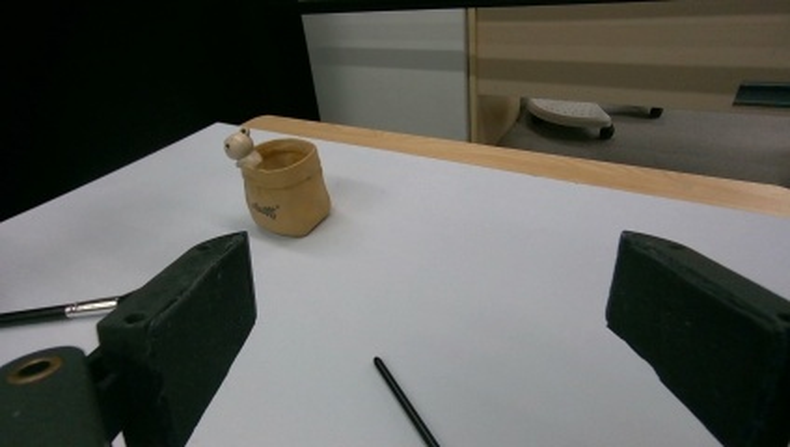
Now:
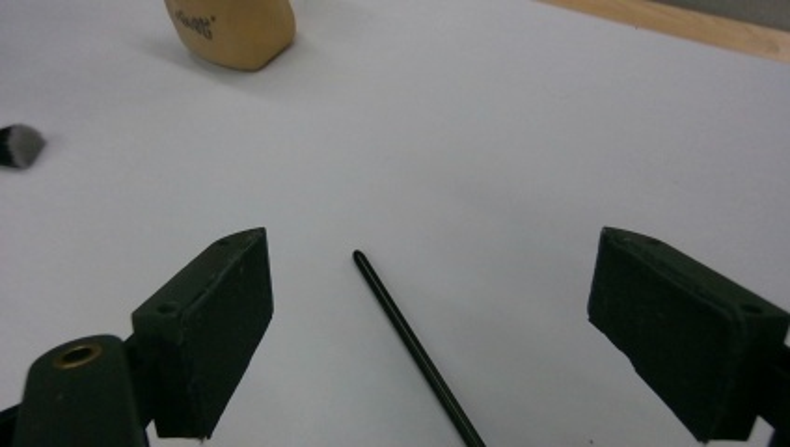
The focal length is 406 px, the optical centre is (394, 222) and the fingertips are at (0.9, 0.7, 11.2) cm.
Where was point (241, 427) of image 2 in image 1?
out of view
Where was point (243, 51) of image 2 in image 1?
[295, 223]
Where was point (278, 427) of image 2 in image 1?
out of view
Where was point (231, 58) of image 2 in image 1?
[288, 229]
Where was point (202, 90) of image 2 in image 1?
[266, 252]
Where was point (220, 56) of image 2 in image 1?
[280, 229]
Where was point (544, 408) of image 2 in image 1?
out of view
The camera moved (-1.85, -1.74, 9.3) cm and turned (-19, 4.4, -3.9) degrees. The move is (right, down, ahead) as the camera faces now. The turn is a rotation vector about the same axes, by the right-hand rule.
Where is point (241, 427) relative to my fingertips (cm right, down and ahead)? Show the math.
Same point in image 1: out of view, so can't triangulate
Estimated depth ≈ 15.1 cm
Right of the camera = (x − centre x) × depth ÷ focal length = (241 − 394) × 15.1 ÷ 406 = -5.7 cm
Down from the camera = (y − centre y) × depth ÷ focal length = (427 − 222) × 15.1 ÷ 406 = 7.6 cm
From the fingertips = (right, down, depth) − fingertips = (-5.7, 7.6, 15.1) − (0.9, 0.7, 11.2) = (-6.6, 6.9, 3.9) cm
Between the fingers? no
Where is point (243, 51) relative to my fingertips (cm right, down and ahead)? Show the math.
Same point in image 1: (295, 223)
Lens distortion: small, but the shift is too small to rely on once the turn is undone
Estimated depth ≈ 26.8 cm
Right of the camera ≈ -10.1 cm
Down from the camera ≈ -11.4 cm
From the fingertips = (right, down, depth) − fingertips = (-10.1, -11.4, 26.8) − (0.9, 0.7, 11.2) = (-11.0, -12.1, 15.6) cm
Between the fingers? no
